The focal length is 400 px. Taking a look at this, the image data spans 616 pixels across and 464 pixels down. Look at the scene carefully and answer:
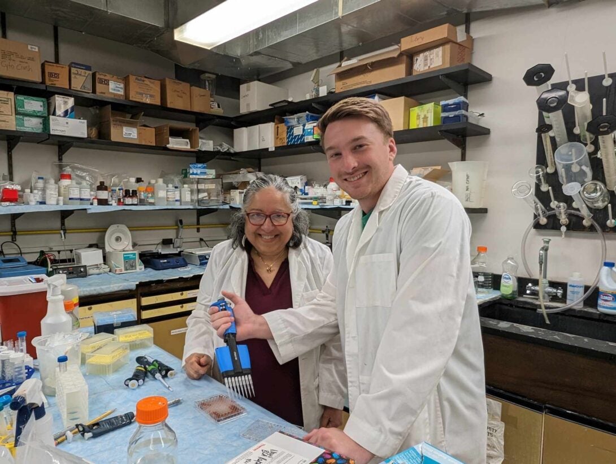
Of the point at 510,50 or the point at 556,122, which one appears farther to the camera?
the point at 510,50

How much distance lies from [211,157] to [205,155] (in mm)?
58

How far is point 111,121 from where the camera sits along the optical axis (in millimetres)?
3195

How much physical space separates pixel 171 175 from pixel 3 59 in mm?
1529

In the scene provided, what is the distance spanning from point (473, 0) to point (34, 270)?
318 cm

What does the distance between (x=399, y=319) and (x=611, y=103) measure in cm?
206

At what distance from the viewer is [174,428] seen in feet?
3.35

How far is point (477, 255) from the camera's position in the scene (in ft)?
8.70

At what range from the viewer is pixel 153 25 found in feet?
9.39

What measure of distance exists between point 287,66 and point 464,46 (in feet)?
5.35

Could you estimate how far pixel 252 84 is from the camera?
3.79 m

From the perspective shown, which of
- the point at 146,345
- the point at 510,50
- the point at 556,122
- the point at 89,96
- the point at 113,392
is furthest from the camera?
the point at 89,96

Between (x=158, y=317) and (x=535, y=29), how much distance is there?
10.6ft

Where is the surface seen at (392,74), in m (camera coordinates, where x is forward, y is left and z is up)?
(2.78, -0.59, 1.09)

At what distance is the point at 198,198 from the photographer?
3.72 metres

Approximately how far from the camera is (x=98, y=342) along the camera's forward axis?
144 centimetres

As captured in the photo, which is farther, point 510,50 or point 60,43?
point 60,43

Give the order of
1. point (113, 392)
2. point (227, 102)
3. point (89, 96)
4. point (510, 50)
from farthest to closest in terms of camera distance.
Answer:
point (227, 102), point (89, 96), point (510, 50), point (113, 392)

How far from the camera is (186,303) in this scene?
3197 mm

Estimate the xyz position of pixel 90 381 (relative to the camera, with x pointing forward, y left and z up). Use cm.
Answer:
(127, 69, -48)

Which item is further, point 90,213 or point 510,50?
point 90,213

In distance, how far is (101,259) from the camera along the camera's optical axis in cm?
320

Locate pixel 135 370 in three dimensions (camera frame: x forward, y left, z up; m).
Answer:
(1.30, 0.56, -0.45)
